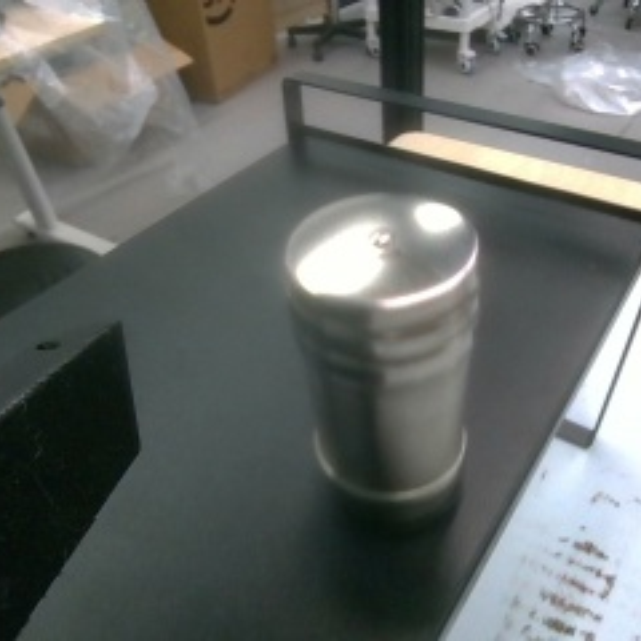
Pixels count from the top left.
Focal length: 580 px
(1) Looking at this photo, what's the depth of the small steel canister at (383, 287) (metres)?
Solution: 0.107
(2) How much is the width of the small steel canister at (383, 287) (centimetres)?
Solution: 3.4
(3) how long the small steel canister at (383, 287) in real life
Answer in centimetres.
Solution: 8.3
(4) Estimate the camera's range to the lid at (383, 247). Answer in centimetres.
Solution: 11.5
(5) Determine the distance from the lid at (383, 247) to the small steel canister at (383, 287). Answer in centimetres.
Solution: 1.2
